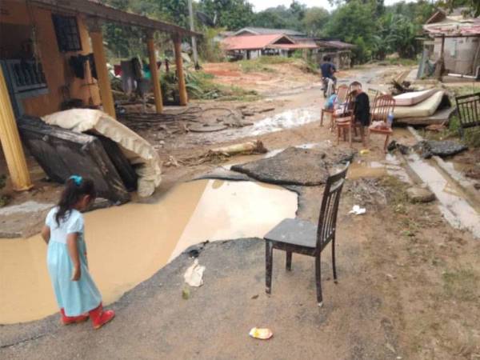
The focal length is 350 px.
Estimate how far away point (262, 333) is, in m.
2.793
